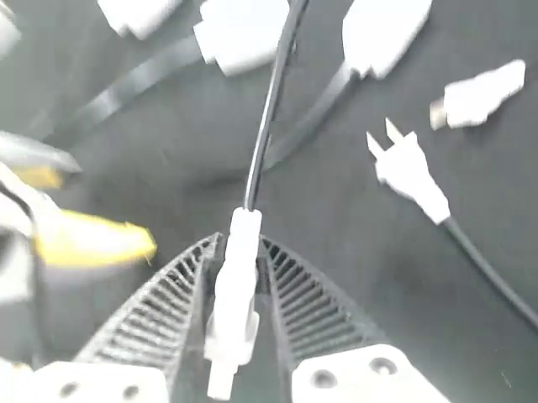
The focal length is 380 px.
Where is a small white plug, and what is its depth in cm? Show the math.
Pixel: (400, 165)
Endpoints: (387, 183), (427, 163)
Size in the image = √((427 - 387)² + (183 - 163)²) = 45 px
Actual size ≈ 2.4 cm
Distance from the camera = focal length · actual size / size in the image = 380 · 2.4 / 45 = 20.3 cm
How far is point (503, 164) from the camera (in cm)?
19.4
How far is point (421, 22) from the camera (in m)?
0.22
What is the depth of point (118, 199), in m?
0.23
